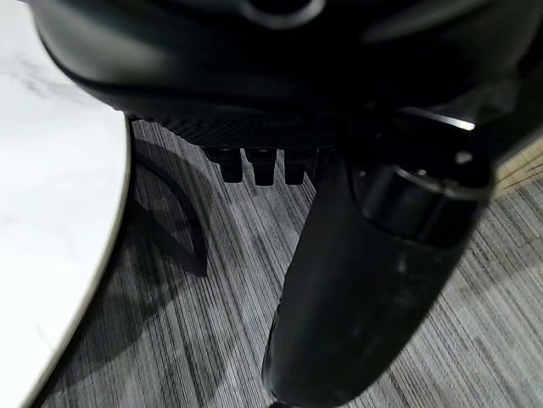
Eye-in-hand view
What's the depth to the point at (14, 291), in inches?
Maybe 8.3 in.

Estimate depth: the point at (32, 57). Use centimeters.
Looks like 33.1 cm.

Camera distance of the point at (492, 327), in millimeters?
Estimated at 578 mm.

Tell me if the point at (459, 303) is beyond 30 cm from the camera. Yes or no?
yes

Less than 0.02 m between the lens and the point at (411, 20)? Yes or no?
no

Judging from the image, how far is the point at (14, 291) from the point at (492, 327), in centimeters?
The distance is about 80.5 cm.

